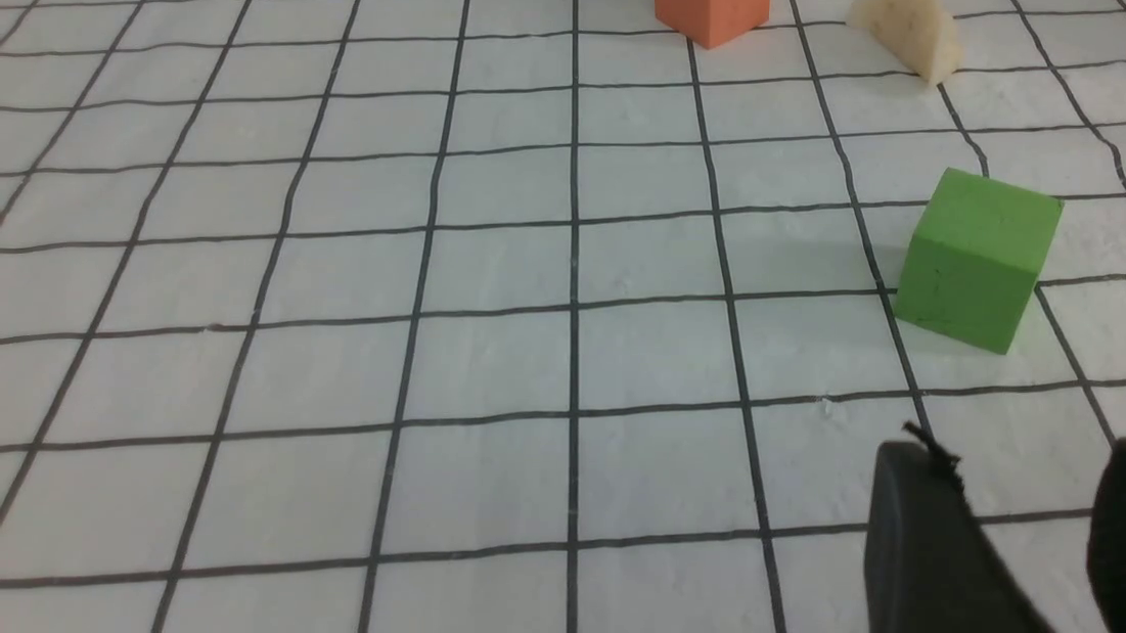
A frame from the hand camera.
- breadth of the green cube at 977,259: 0.035 m
